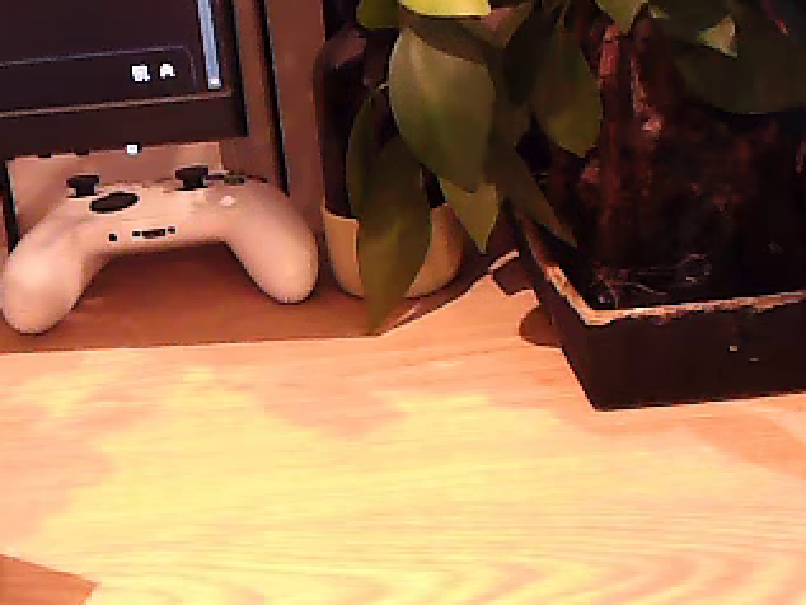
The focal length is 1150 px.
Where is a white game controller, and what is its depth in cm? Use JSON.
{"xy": [199, 209], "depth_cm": 57.5}
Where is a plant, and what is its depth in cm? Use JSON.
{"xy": [611, 1], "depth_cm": 35.7}
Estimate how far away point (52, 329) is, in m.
0.58
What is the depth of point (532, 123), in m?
0.44
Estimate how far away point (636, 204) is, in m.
0.48
